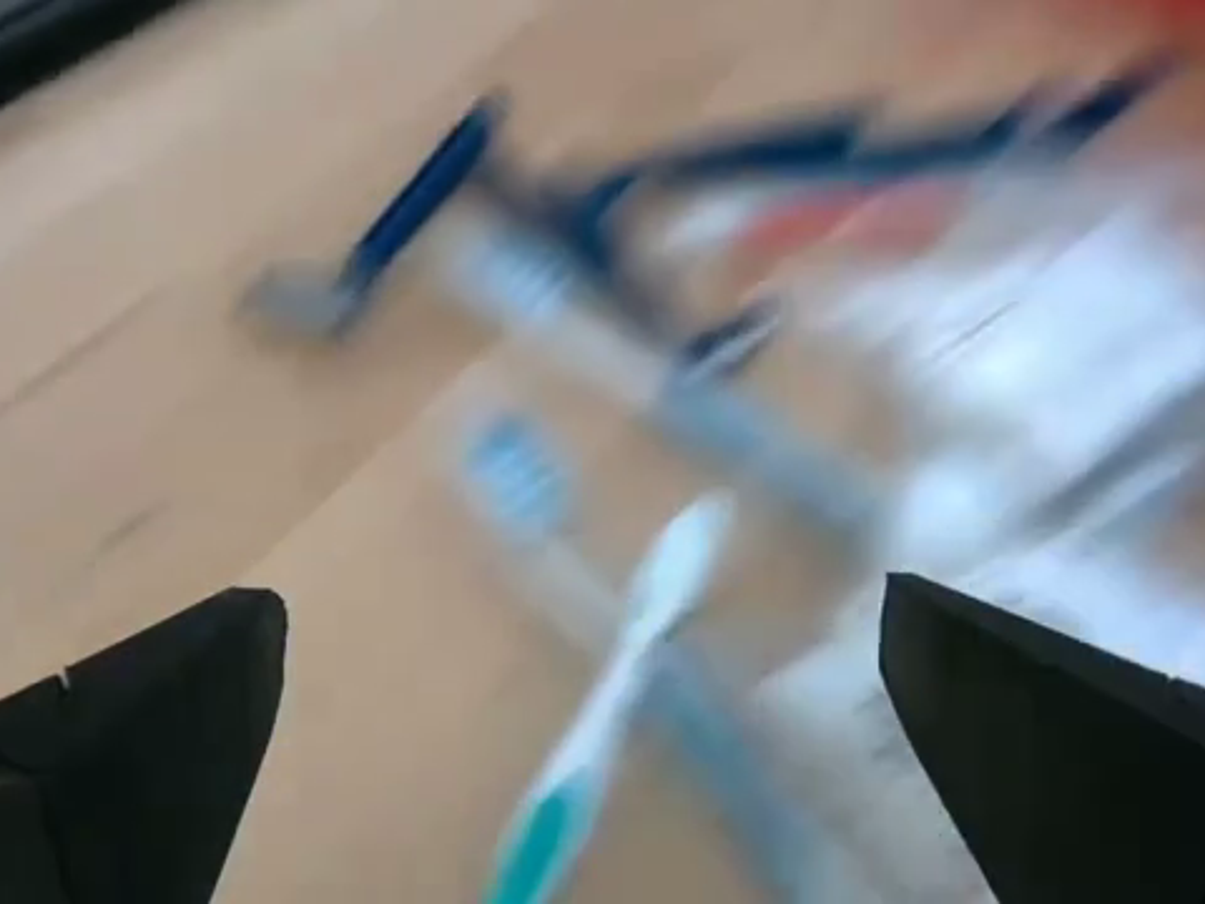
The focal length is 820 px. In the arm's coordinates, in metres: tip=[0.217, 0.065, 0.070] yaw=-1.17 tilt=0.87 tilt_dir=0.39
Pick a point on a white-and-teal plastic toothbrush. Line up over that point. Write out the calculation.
White-and-teal plastic toothbrush: pixel (561, 804)
Going straight down, the gripper lands at: (541, 736)
Error right in the picture ~ 0.004 m
Error up in the picture ~ -0.015 m
Picture right, in the arm's axes = (cos(yaw), sin(yaw)) = (cos(-1.17), sin(-1.17)) = (0.390, -0.921)
Picture up, in the arm's axes = (-sin(yaw), cos(yaw)) = (0.921, 0.390)
Move = error right * picture right + error up * picture up = 0.004 * (0.390, -0.921) + (-0.015) * (0.921, 0.390) = (-0.012, -0.010) m
New position = tip + move = (0.217, 0.065) + (-0.012, -0.010) = (0.205, 0.055) m
Length of the move = sqrt((-0.012)**2 + (-0.010)**2) = 0.016 m
Lined up before the move (within 0.02 m)? 0.016 < 0.02, so yes
